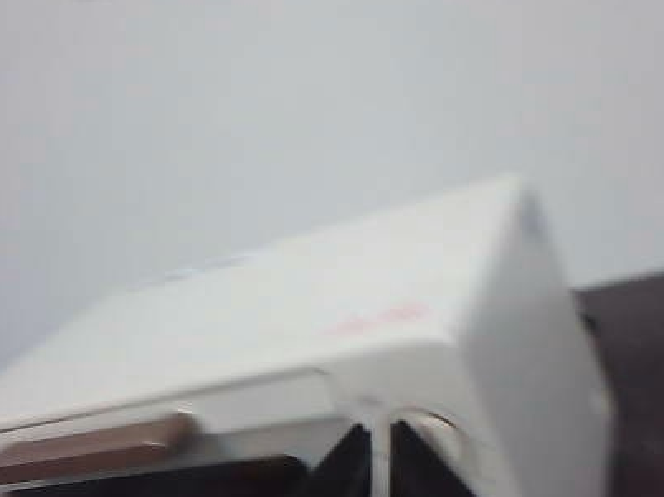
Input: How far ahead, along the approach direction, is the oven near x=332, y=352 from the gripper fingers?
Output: Around 178 mm forward.
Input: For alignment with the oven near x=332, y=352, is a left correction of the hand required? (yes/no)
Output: Yes.
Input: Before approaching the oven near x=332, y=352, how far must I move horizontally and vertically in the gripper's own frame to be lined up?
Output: Shift 19 mm left and 77 mm down.
